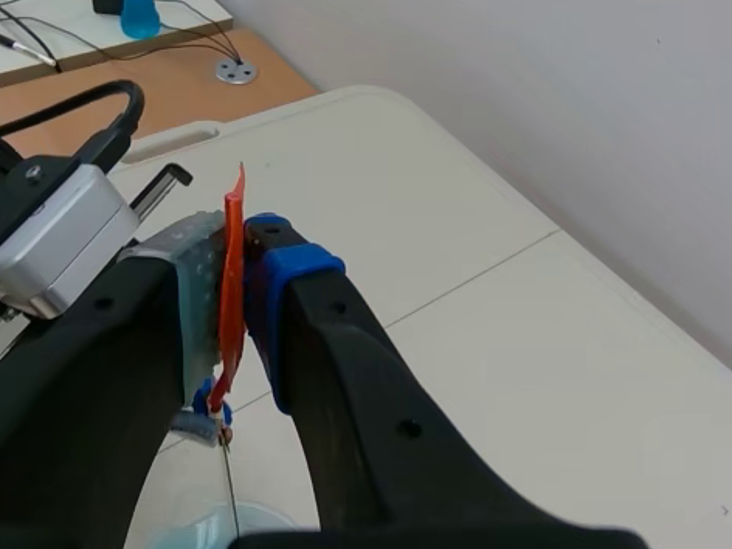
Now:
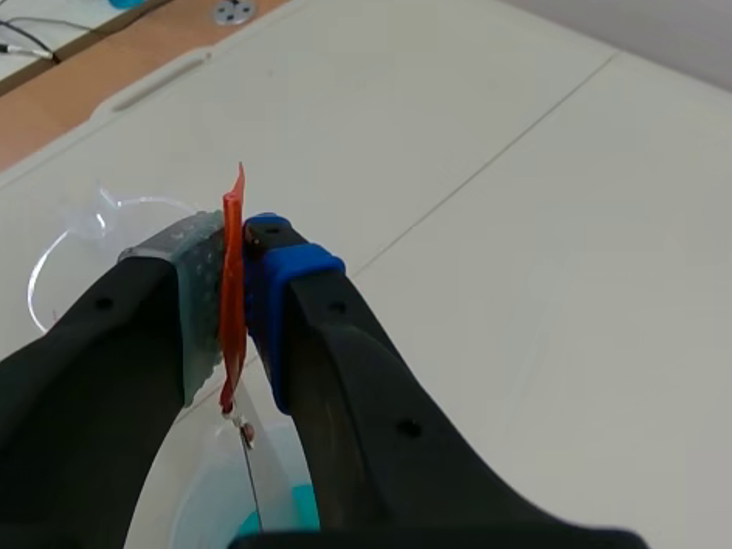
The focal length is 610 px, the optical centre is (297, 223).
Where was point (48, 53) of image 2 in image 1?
[52, 60]
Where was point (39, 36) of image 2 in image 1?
[47, 41]
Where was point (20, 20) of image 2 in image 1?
[32, 21]
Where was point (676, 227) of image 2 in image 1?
[570, 391]
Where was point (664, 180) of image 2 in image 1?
[569, 349]
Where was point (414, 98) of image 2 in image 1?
[387, 222]
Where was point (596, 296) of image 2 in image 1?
[496, 436]
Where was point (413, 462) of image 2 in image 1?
on the gripper
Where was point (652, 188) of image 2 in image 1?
[558, 353]
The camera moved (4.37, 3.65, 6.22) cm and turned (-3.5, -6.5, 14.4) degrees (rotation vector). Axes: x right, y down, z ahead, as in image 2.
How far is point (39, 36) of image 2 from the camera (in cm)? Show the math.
Match in image 1: (47, 41)
Lens distortion: small
Without the rotation = (47, 41) rotated by (3.5, 6.5, -14.4) degrees = (80, 67)
Parallax in x = 80 − 39 = 41 px
Pixels from centre = 80 − 297 = -217 px
Depth = (focal length × move right − pixels from centre × move ahead) ÷ parallax = (610 × 4.37 − (-217) × 6.22) ÷ 41 = (2665.7 − (-1349.74)) ÷ 41 = 4015.44 ÷ 41 = 97.9 cm
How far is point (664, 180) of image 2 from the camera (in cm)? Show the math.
Match in image 1: (569, 349)
Lens distortion: small
Without the rotation = (569, 349) rotated by (3.5, 6.5, -14.4) degrees = (674, 233)
Parallax in y = 233 − 180 = 53 px
Pixels from centre = 233 − 223 = 10 px
Depth = (focal length × move down − pixels from centre × move ahead) ÷ parallax = (610 × 3.65 − 10 × 6.22) ÷ 53 = (2226.5 − 62.2) ÷ 53 = 2164.3 ÷ 53 = 40.8 cm
